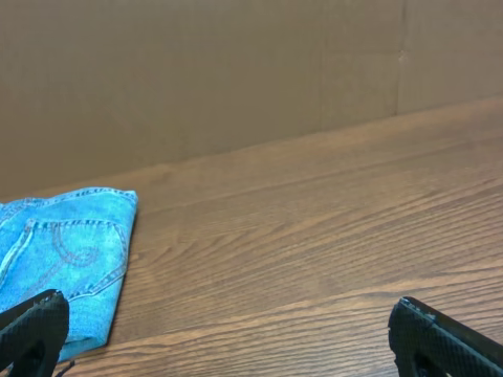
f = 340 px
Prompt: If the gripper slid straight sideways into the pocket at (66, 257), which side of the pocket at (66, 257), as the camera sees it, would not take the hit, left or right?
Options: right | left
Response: left

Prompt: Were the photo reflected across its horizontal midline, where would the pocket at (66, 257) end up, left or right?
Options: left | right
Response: left

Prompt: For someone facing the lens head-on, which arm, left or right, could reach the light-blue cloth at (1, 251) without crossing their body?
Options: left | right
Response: right

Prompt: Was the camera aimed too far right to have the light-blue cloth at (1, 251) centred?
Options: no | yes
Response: yes

